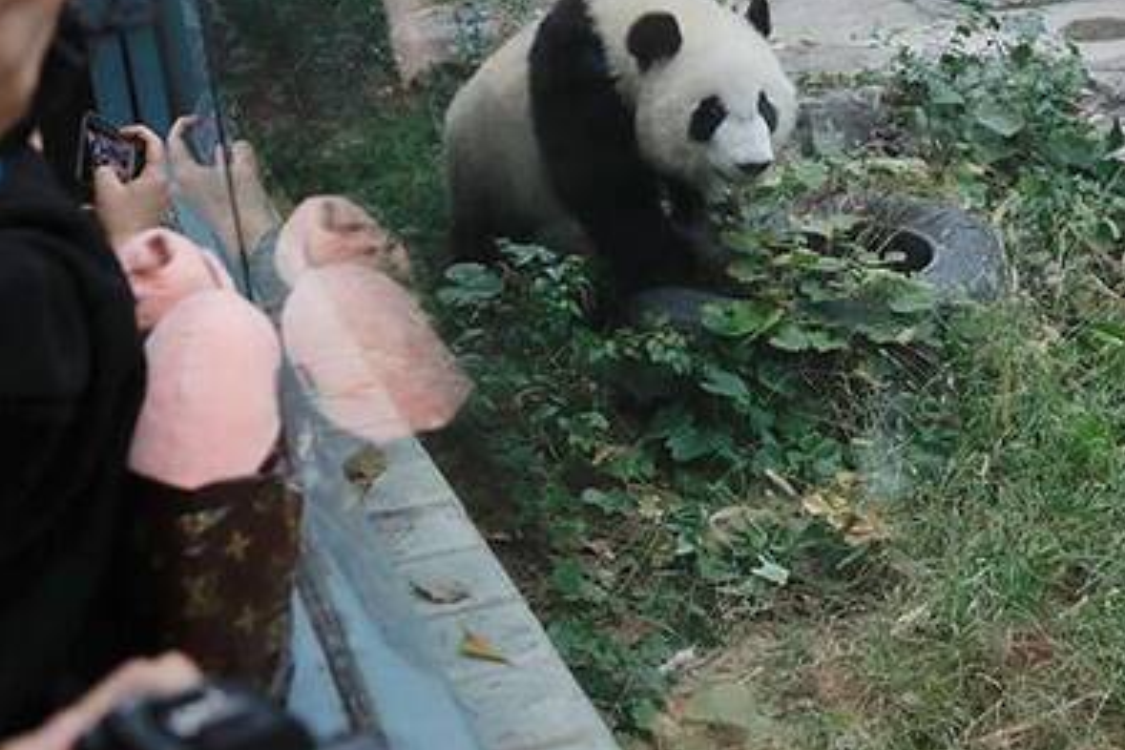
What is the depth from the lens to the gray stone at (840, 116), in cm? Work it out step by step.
Edge pixels: (799, 119), (883, 119)
Real size across the line of sight ≈ 18.9 cm
Size in the image = 883 - 799 = 84 px
Focal length ≈ 2010 px
Depth = focal length * real size / size in the image = 2010 * 18.9 / 84 = 452.2 cm
